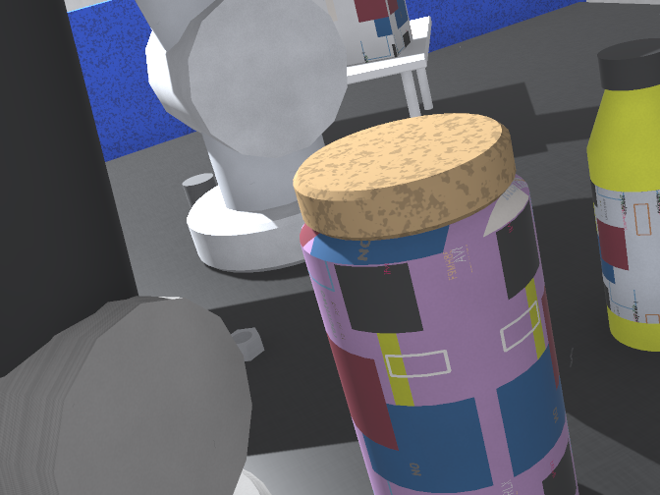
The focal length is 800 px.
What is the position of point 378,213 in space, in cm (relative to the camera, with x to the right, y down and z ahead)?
(1.3, -0.9, 21.3)

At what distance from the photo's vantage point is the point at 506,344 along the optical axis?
230 millimetres

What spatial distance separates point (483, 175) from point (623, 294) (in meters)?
0.175

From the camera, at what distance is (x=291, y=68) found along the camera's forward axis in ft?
1.701

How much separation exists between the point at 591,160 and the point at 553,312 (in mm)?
99

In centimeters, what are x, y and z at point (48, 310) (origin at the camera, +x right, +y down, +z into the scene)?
(-7.6, 1.7, 21.9)

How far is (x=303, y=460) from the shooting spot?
0.357m

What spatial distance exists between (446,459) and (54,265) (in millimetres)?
126

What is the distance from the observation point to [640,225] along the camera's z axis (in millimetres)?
337

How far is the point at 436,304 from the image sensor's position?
0.220 m

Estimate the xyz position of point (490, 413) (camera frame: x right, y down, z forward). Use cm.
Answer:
(4.7, 4.9, 23.6)

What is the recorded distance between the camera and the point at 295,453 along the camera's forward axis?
36.3 cm

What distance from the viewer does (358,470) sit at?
0.341 m

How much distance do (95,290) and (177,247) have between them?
0.419 meters

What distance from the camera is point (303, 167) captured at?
24.6 centimetres

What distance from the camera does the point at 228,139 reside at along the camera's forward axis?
514mm

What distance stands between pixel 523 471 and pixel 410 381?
0.165ft
